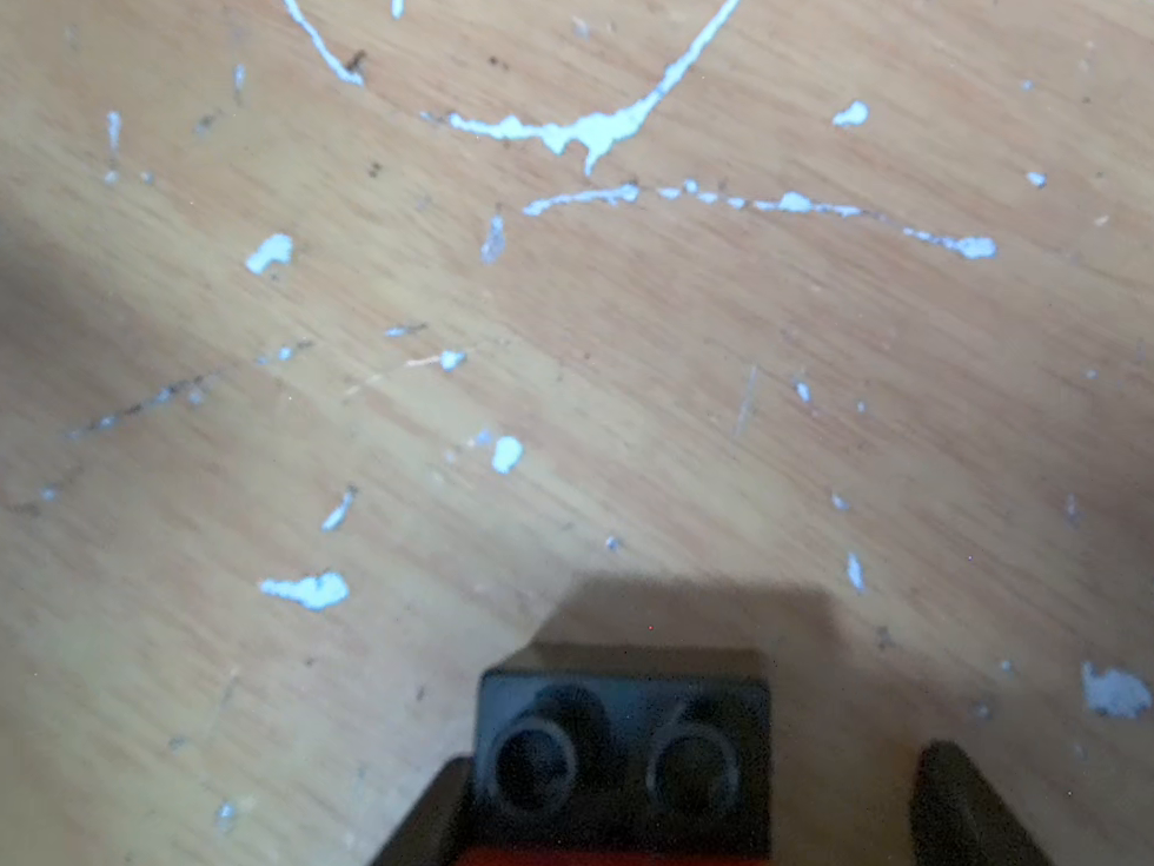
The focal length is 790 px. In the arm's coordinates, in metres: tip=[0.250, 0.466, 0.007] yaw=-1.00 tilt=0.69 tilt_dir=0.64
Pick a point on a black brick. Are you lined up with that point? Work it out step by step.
Black brick: at (625, 762)
Going straight down, the gripper lands at: (680, 796)
Error right in the image ≈ -0.005 m
Error up in the image ≈ 0.007 m
Image right, in the arm's axes = (cos(yaw), sin(yaw)) = (cos(-1.00), sin(-1.00)) = (0.540, -0.841)
Image up, in the arm's axes = (-sin(yaw), cos(yaw)) = (0.841, 0.540)
Move = error right × image right + error up × image up = -0.005 × (0.540, -0.841) + 0.007 × (0.841, 0.540) = (0.003, 0.008) m
Target = tip + move = (0.250, 0.466) + (0.003, 0.008) = (0.253, 0.474) m
Distance to move = √(0.003² + 0.008²) = 0.009 m
Lined up (within 0.02 m)? 0.009 < 0.02, so yes
